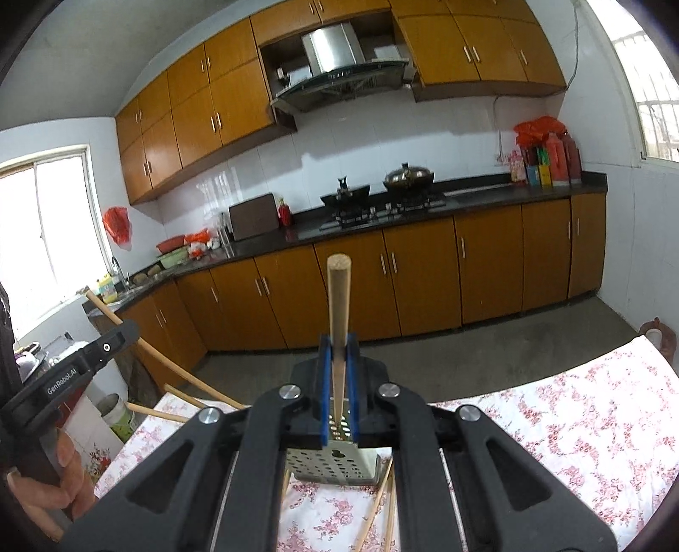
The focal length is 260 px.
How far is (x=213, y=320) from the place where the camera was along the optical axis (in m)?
1.721

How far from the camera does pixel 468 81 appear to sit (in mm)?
1043

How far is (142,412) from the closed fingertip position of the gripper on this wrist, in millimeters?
204

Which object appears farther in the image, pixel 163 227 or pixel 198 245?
pixel 163 227

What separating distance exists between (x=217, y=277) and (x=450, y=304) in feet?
4.714

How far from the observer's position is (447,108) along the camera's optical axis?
1.418 meters

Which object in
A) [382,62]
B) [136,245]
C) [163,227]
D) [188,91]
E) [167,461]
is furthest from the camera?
[163,227]

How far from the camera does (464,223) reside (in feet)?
3.921

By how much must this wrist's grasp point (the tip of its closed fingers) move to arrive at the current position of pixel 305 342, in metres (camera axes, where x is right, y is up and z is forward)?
(-0.212, -0.388, 1.512)

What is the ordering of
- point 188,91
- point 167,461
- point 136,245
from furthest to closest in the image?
1. point 136,245
2. point 188,91
3. point 167,461

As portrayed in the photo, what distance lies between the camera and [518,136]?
4.306ft

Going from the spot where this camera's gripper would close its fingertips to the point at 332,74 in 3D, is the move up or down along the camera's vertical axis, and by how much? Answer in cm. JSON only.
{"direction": "up", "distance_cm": 113.3}

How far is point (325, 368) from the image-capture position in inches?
3.71

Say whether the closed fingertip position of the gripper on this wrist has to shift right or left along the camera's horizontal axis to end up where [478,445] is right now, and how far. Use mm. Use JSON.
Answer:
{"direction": "right", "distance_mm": 37}

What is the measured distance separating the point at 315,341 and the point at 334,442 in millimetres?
1425

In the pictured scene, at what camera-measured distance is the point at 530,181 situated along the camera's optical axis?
1.332m

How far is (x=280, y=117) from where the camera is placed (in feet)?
4.584

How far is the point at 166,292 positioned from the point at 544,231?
2.440 m

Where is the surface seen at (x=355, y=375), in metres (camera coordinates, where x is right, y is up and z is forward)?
(0.006, -0.035, 0.089)

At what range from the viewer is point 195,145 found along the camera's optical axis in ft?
4.753

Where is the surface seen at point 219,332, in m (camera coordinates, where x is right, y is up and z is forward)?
(-0.880, -0.407, 1.755)

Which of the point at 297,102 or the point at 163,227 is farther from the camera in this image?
the point at 163,227

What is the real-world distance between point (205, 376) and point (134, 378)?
1.862ft

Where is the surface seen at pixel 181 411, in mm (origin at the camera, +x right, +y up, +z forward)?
(-374, -320, 480)

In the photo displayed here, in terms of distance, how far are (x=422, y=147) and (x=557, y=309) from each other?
1.438 meters

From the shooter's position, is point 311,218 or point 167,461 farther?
point 311,218

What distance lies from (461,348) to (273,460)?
4.917 ft
